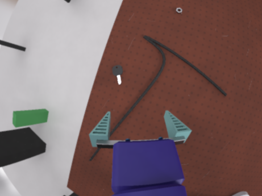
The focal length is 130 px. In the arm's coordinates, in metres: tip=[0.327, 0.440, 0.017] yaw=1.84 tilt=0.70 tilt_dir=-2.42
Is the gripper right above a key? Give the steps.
Key: pixel (118, 72)
Spot straight below the gripper: (147, 106)
Gap right in the image ≈ -0.065 m
Gap up in the image ≈ 0.074 m
Image right, in the arm's axes = (cos(yaw), sin(yaw)) = (cos(1.84), sin(1.84)) = (-0.266, 0.964)
Image up, in the arm's axes = (-sin(yaw), cos(yaw)) = (-0.964, -0.266)
Move = gap right * image right + gap up * image up = -0.065 * (-0.266, 0.964) + 0.074 * (-0.964, -0.266) = (-0.054, -0.082) m
Goal = tip + move = (0.327, 0.440) + (-0.054, -0.082) = (0.273, 0.358) m
Length of the move = sqrt((-0.054)^2 + (-0.082)^2) = 0.098 m
Lined up (within 0.02 m)? 0.098 >= 0.02, so no
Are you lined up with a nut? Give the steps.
Nut: pixel (179, 12)
Spot straight below the gripper: (147, 106)
Gap right in the image ≈ 0.083 m
Gap up in the image ≈ 0.204 m
Image right, in the arm's axes = (cos(yaw), sin(yaw)) = (cos(1.84), sin(1.84)) = (-0.266, 0.964)
Image up, in the arm's axes = (-sin(yaw), cos(yaw)) = (-0.964, -0.266)
Move = gap right * image right + gap up * image up = 0.083 * (-0.266, 0.964) + 0.204 * (-0.964, -0.266) = (-0.219, 0.026) m
Goal = tip + move = (0.327, 0.440) + (-0.219, 0.026) = (0.108, 0.466) m
Length of the move = sqrt((-0.219)^2 + 0.026^2) = 0.221 m
Lined up (within 0.02 m)? 0.221 >= 0.02, so no
